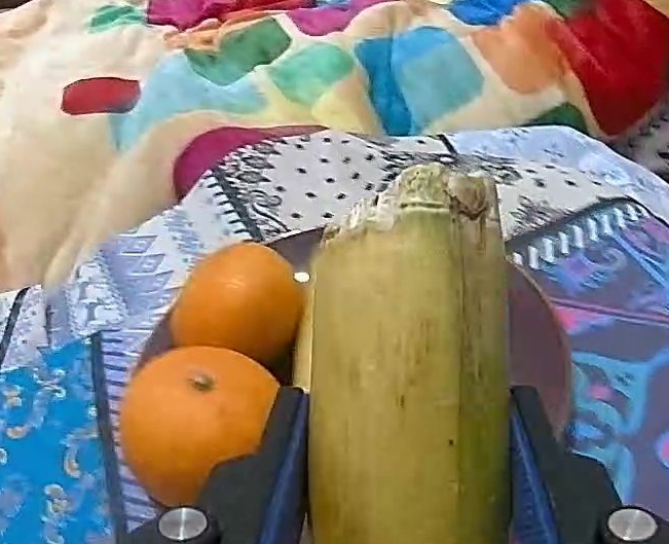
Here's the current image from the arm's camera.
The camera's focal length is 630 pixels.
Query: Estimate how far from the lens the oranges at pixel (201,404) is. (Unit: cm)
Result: Around 21.5 centimeters
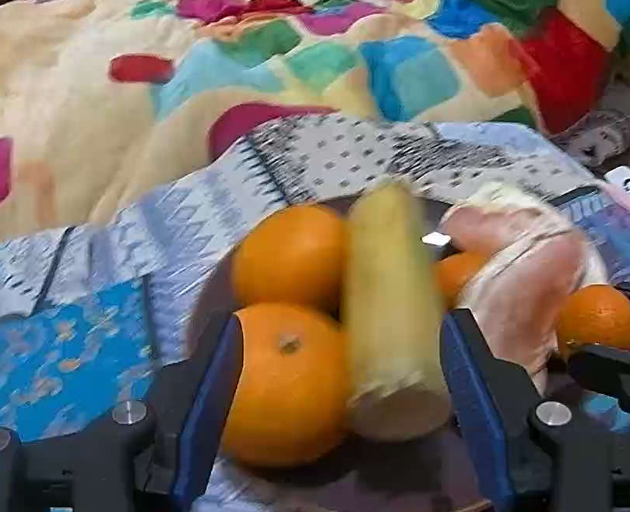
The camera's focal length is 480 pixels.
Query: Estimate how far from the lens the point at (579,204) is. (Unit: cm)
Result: Around 29.3 centimeters
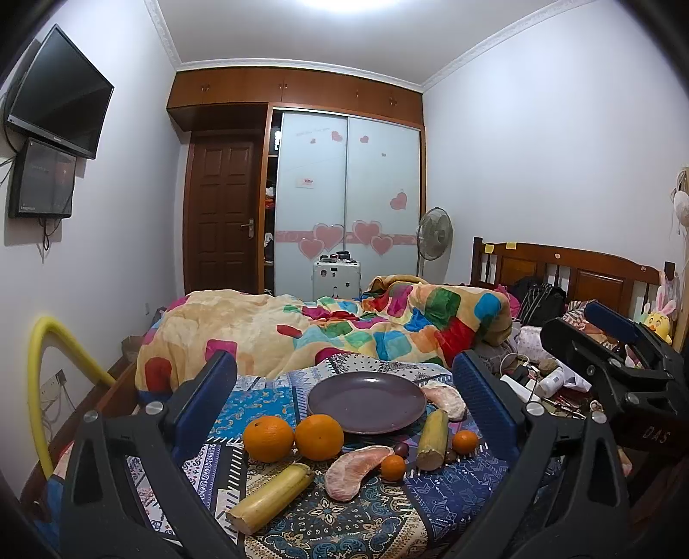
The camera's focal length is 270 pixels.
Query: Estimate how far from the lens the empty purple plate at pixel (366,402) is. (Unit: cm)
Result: Around 41.3 centimeters
